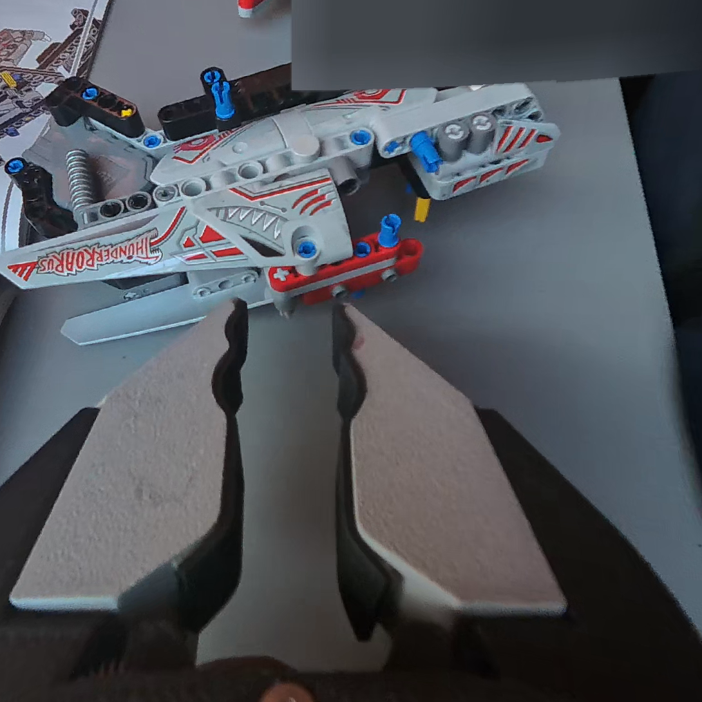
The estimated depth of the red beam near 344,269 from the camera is 5.8 in.
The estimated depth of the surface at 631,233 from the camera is 9.3 in.
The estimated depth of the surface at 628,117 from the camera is 11.1 in.
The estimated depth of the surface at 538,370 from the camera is 7.8 in.
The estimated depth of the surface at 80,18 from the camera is 9.1 in.
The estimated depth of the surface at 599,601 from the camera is 2.7 in.
